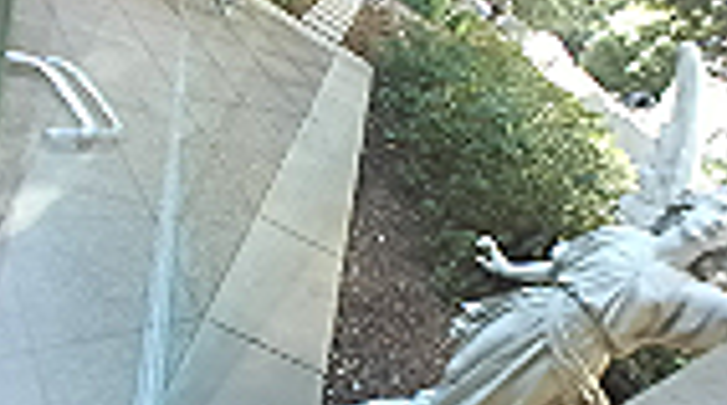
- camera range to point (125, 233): 1.4 meters.
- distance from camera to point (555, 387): 0.9 meters.
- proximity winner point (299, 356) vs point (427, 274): Point (299, 356).
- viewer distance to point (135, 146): 1.6 meters.
